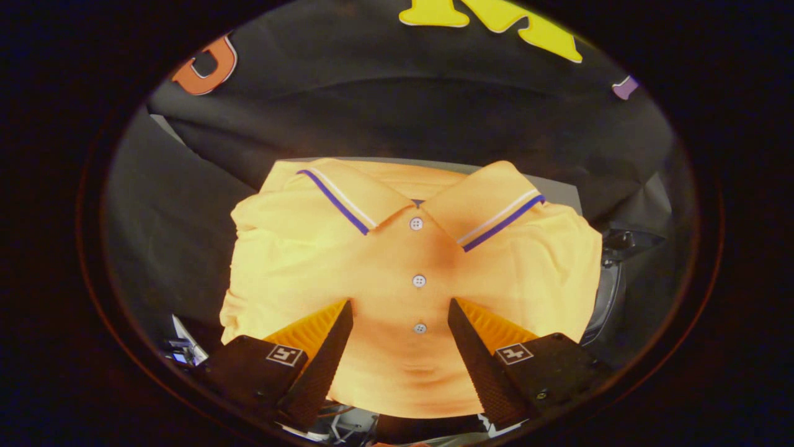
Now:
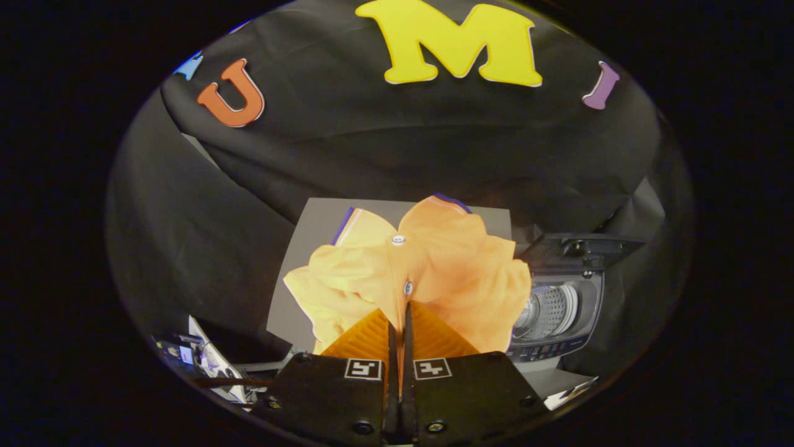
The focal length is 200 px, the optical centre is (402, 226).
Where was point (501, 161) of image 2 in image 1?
[517, 129]
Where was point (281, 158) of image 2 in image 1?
[253, 121]
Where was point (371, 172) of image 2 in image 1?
[361, 133]
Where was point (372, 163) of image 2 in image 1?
[364, 122]
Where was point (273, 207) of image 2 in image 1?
[246, 182]
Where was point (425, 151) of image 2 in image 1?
[432, 108]
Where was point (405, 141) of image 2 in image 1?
[410, 95]
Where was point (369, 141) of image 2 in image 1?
[363, 94]
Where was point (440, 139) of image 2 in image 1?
[454, 96]
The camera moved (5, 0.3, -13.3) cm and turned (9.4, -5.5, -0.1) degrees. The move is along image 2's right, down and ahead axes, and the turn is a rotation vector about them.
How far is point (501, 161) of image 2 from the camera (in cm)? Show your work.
Match in image 1: (517, 129)
Lens distortion: too large to triangulate
Depth by eye: about 62.2 cm
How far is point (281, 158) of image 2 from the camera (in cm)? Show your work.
Match in image 1: (253, 121)
Lens distortion: too large to triangulate
Depth by eye: about 63.3 cm
